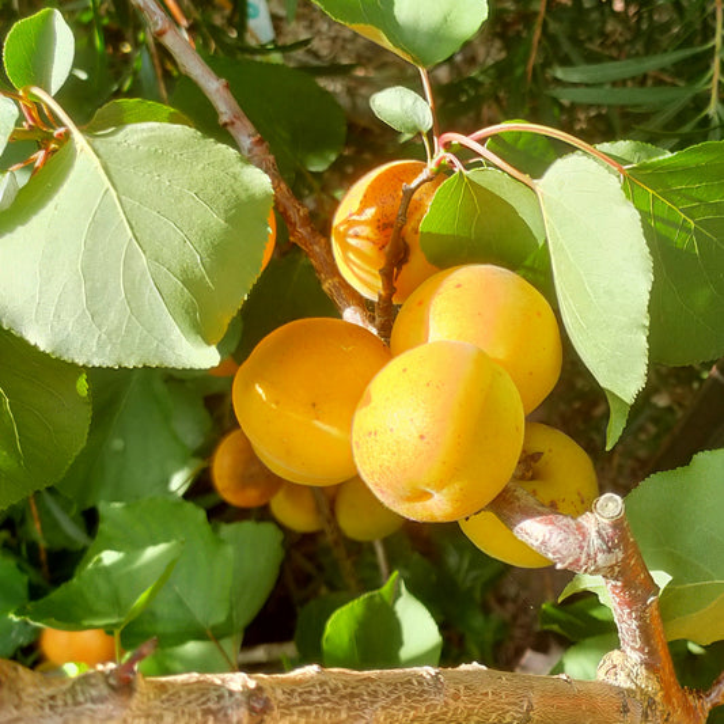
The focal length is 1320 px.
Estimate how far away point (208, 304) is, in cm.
33.9
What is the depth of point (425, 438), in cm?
33.1
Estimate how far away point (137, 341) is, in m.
0.33
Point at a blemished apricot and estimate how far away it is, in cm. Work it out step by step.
Pixel: (438, 431)
Opposite edges: (402, 515), (476, 347)
Size in the image = √((476 - 402)² + (515 - 347)²) = 184 px
Actual size ≈ 4.7 cm
Distance from the camera = focal length × actual size / size in the image = 1320 × 4.7 / 184 = 33.7 cm
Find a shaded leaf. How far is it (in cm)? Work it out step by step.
Pixel: (601, 275)
Opposite edges: (573, 155), (614, 440)
Size in the image = √((614 - 573)² + (440 - 155)²) = 288 px
Actual size ≈ 7.5 cm
Distance from the camera = focal length × actual size / size in the image = 1320 × 7.5 / 288 = 34.4 cm
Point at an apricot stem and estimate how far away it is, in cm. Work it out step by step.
Pixel: (395, 256)
Opposite edges: (381, 337), (425, 166)
Size in the image = √((425 - 381)² + (337 - 166)²) = 177 px
Actual size ≈ 5.3 cm
Distance from the camera = focal length × actual size / size in the image = 1320 × 5.3 / 177 = 39.5 cm
